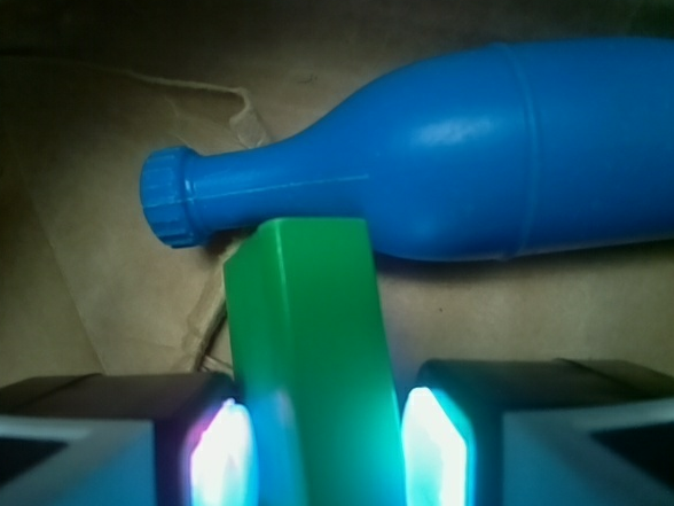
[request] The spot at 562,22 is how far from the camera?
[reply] Close to 7.1 cm.
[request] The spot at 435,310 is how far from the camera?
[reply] Close to 7.4 cm.
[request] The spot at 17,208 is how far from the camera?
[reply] Close to 7.8 cm.
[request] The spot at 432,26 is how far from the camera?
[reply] Close to 7.6 cm.
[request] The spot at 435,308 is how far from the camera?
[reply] Close to 7.4 cm.
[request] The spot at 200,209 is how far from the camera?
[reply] Close to 5.7 cm.
